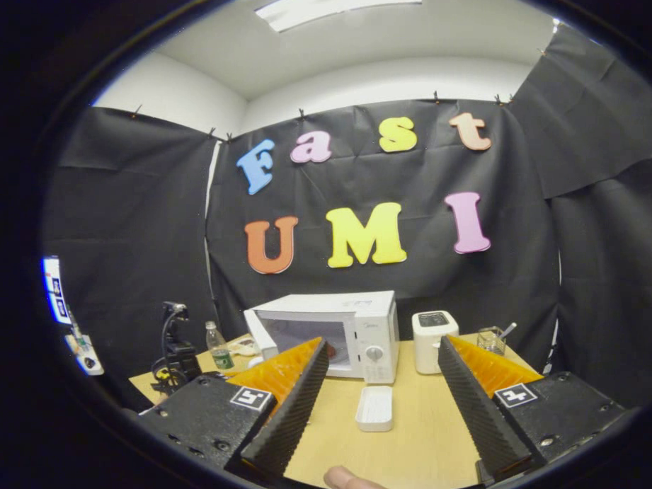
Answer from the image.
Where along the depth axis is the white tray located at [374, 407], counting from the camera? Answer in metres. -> 0.359
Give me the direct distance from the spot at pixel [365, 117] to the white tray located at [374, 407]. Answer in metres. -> 1.377
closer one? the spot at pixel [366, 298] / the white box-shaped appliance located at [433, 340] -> white box-shaped appliance located at [433, 340]
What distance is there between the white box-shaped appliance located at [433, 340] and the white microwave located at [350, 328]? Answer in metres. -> 0.225
